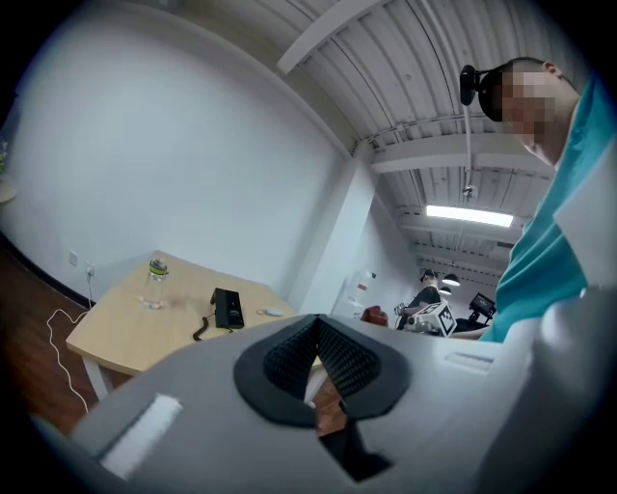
- how far away is the phone @ (228, 310) from the camera in this shot
Give it in inches. A rough figure will do.
- Roughly 21 in
- The surface at (192, 278) and the surface at (217, 200): how much farther off is the second one? Give it in inches. A rough figure will do.
- Roughly 10 in
- The surface at (378, 153) and the surface at (208, 225): which one is nearer to the camera?
- The surface at (208, 225)
- How far into the scene is the surface at (224, 121), counting from the camera? Give it in inches. A rough figure will do.
- Roughly 33 in
- From the camera's point of view, which is nearer: the surface at (426, 162) or the surface at (412, 234)?
- The surface at (426, 162)
